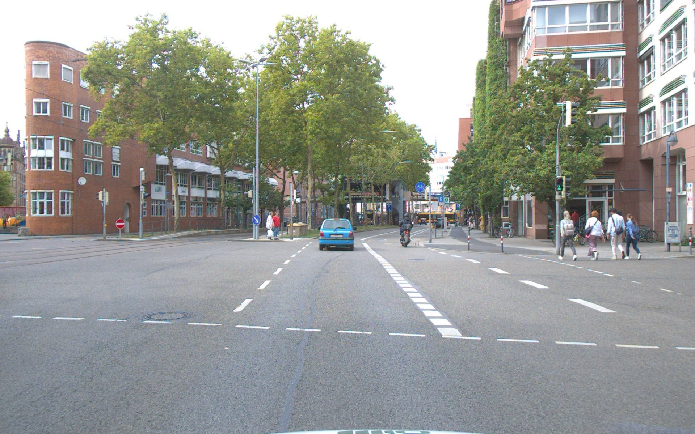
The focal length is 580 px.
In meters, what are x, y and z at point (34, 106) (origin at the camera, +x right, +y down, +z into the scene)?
(-30.21, -9.65, 55.49)

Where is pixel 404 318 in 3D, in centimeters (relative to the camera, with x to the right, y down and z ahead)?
(76, 147, 854)

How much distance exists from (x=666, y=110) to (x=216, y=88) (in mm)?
31702

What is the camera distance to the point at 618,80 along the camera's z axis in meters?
37.9

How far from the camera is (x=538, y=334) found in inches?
296

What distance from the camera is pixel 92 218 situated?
60.7 meters

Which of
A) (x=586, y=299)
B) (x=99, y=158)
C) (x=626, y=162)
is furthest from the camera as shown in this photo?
(x=99, y=158)

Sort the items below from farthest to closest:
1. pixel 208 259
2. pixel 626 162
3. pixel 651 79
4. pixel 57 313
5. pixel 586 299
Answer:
pixel 626 162
pixel 651 79
pixel 208 259
pixel 586 299
pixel 57 313

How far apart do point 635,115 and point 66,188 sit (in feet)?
164

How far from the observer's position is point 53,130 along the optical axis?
55.9 m

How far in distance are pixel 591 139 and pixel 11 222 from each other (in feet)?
212

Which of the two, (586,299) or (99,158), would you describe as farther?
(99,158)

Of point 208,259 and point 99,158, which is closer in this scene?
point 208,259

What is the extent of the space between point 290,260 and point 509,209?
32872mm

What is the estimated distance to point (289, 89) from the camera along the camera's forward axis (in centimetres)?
4481

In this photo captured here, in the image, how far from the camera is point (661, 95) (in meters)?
34.4

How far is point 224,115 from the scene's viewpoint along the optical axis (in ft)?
157

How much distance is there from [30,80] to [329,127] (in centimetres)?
3239

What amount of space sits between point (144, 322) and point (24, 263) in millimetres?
12343

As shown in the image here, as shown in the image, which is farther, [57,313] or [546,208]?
[546,208]

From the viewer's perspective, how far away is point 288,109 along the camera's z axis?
4553 cm

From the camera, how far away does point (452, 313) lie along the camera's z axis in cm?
909

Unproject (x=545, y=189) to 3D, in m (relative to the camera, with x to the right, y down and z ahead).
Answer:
(10.51, -1.26, 31.90)
